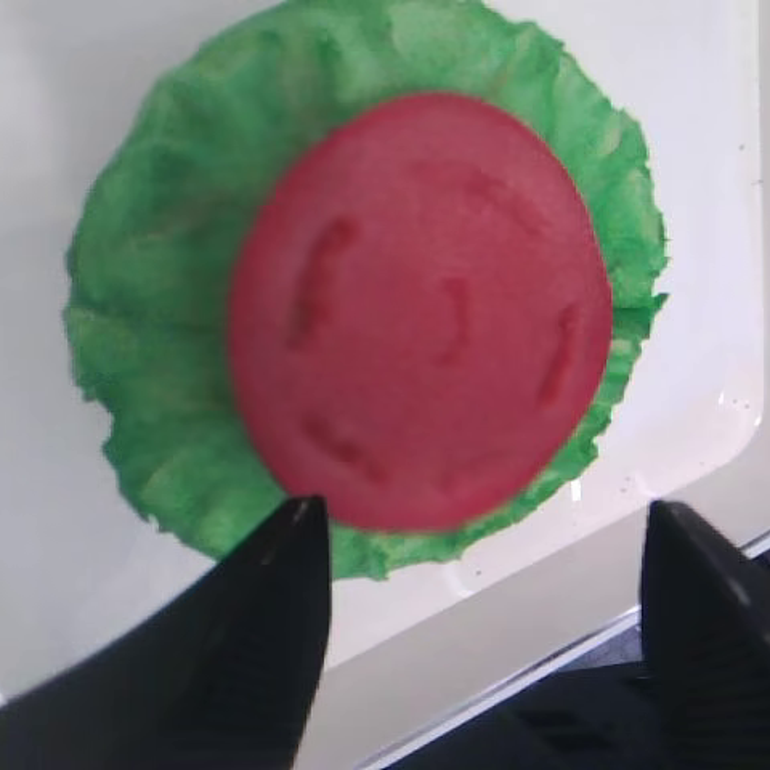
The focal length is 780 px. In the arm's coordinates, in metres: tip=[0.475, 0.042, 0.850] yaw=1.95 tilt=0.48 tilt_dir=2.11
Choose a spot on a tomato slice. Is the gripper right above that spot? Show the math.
Tomato slice: at (422, 308)
Spot straight below the gripper: (420, 463)
Gap right in the image ≈ 0.001 m
Gap up in the image ≈ 0.029 m
Image right, in the arm's axes = (cos(yaw), sin(yaw)) = (cos(1.95), sin(1.95)) = (-0.370, 0.929)
Image up, in the arm's axes = (-sin(yaw), cos(yaw)) = (-0.929, -0.370)
Move = gap right × image right + gap up × image up = 0.001 × (-0.370, 0.929) + 0.029 × (-0.929, -0.370) = (-0.027, -0.010) m
Goal = tip + move = (0.475, 0.042) + (-0.027, -0.010) = (0.448, 0.032) m
Length of the move = √((-0.027)² + (-0.010)²) = 0.029 m
Lined up (within 0.02 m)? 0.029 ≥ 0.02, so no
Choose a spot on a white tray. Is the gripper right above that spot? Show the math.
White tray: at (740, 89)
Spot straight below the gripper: (420, 463)
Gap right in the image ≈ 0.105 m
Gap up in the image ≈ 0.067 m
Image right, in the arm's axes = (cos(yaw), sin(yaw)) = (cos(1.95), sin(1.95)) = (-0.370, 0.929)
Image up, in the arm's axes = (-sin(yaw), cos(yaw)) = (-0.929, -0.370)
Move = gap right × image right + gap up × image up = 0.105 × (-0.370, 0.929) + 0.067 × (-0.929, -0.370) = (-0.101, 0.073) m
Goal = tip + move = (0.475, 0.042) + (-0.101, 0.073) = (0.374, 0.115) m
Length of the move = √((-0.101)² + 0.073²) = 0.125 m
Lined up (within 0.02 m)? 0.125 ≥ 0.02, so no
